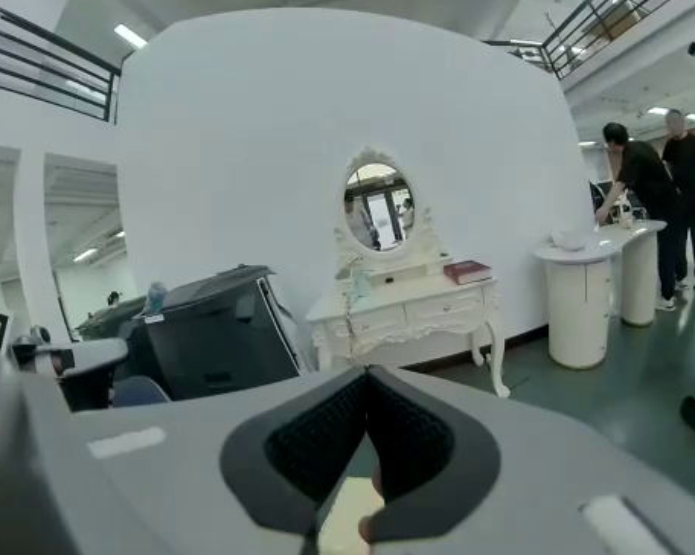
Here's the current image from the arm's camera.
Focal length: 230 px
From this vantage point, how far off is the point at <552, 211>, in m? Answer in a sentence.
The distance between the lens and the point at <552, 211> is 1.216m.
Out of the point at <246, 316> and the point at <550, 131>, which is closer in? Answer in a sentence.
In the depth comparison of the point at <246, 316> and the point at <550, 131>, the closer one is the point at <246, 316>.
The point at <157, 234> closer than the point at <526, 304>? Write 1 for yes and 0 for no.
0
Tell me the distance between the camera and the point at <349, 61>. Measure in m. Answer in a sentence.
Along the camera's viewing axis, the point at <349, 61> is 1.181m out.
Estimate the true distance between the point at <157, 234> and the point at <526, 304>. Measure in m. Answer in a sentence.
The vector from the point at <157, 234> to the point at <526, 304> has a length of 2.868m.
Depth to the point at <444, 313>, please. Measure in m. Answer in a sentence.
The point at <444, 313> is at a depth of 1.045m.
